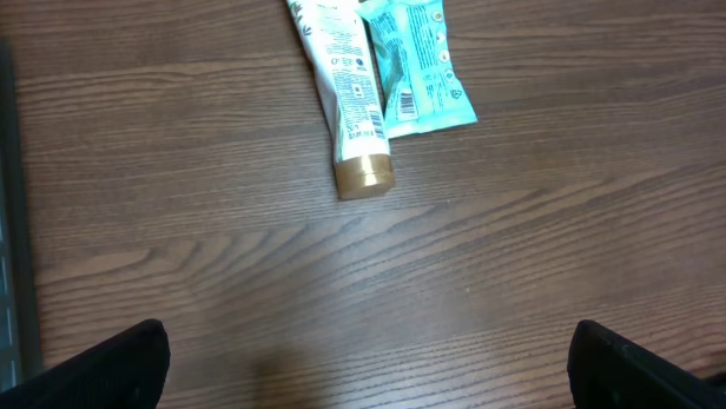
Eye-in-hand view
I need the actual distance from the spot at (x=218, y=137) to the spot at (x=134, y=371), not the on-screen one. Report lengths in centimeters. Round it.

~29 centimeters

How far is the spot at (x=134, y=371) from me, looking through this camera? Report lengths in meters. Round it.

~0.08 meters

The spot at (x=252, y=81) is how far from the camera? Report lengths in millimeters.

~349 millimeters

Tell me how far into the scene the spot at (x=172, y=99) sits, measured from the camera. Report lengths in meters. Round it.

~0.34 meters

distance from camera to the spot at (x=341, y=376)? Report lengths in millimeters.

~334 millimeters

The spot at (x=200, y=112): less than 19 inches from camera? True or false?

true

